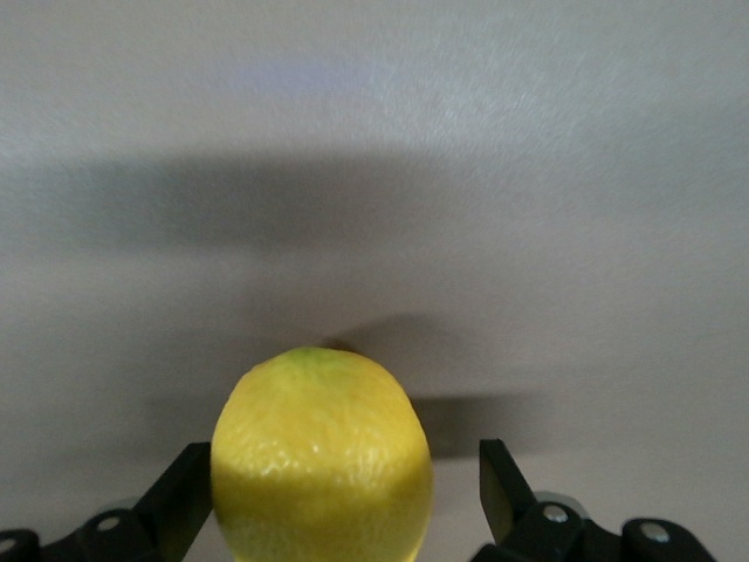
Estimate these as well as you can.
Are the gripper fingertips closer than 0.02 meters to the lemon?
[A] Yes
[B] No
B
